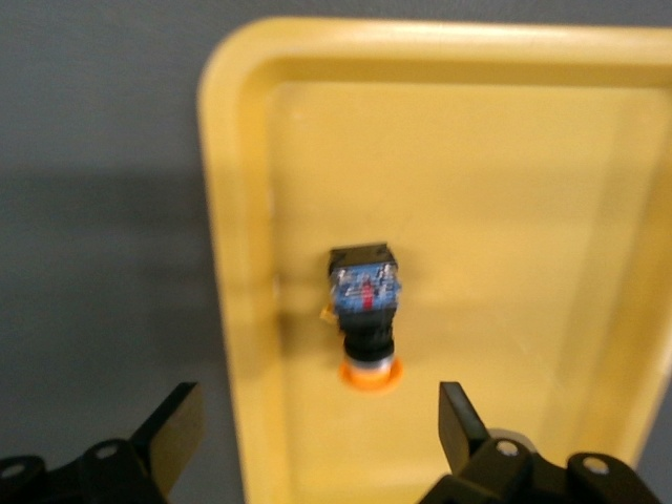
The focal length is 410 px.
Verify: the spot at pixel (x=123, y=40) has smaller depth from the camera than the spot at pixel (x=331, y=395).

yes

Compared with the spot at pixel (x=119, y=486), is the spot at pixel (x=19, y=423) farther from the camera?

yes

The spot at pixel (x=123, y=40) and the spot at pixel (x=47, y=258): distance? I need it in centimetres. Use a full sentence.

The real-world distance between the spot at pixel (x=123, y=40) and the spot at pixel (x=47, y=258) is approximately 12.4 centimeters.

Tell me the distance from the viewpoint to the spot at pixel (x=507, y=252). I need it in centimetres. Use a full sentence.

The distance between the lens and the spot at pixel (x=507, y=252) is 23.8 centimeters.

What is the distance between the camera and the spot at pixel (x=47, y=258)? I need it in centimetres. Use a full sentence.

Looking through the camera, the spot at pixel (x=47, y=258) is about 22.2 centimeters away.

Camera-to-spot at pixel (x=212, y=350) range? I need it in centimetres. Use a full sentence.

The range from the camera to the spot at pixel (x=212, y=350) is 25.2 centimeters.

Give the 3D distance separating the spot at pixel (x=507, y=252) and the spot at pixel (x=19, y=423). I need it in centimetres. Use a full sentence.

The spot at pixel (x=507, y=252) and the spot at pixel (x=19, y=423) are 32.7 centimeters apart.

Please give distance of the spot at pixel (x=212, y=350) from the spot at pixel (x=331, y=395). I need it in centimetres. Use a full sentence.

A string stretched from the spot at pixel (x=212, y=350) to the spot at pixel (x=331, y=395) would measure 8.2 centimeters.

